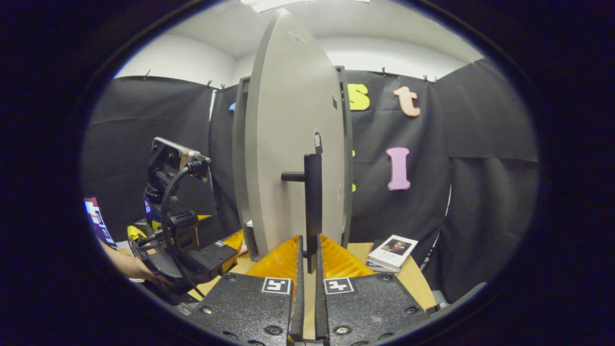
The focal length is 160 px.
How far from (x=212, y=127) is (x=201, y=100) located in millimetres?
277

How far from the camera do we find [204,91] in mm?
803

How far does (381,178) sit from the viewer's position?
0.938 metres

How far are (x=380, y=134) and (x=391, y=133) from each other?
88mm

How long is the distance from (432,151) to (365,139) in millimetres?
537

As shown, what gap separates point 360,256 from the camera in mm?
701

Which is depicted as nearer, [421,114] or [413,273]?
[413,273]

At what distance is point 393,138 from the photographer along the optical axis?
2.971ft

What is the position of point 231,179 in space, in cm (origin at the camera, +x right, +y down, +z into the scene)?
(-50.4, -6.5, 102.0)

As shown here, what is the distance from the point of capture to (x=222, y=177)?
40.38 inches

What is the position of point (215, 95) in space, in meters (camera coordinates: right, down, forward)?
(-0.713, -0.842, 0.929)

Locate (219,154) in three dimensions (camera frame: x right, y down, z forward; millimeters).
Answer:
(-602, -266, 1001)

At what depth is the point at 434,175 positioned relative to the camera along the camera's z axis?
0.853 metres

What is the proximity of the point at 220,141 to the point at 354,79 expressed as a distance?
1.136 metres

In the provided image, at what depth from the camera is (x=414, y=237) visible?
0.921 m

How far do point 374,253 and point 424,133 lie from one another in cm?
99.6

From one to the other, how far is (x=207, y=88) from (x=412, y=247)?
5.715 ft

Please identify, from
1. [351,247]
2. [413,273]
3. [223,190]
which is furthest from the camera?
[223,190]

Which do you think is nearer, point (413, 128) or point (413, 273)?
point (413, 273)

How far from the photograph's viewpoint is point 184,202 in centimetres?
81.0

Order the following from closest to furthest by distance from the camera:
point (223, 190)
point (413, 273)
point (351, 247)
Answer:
point (413, 273)
point (351, 247)
point (223, 190)

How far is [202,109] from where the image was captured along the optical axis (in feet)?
2.769

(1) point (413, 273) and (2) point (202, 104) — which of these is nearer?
(1) point (413, 273)
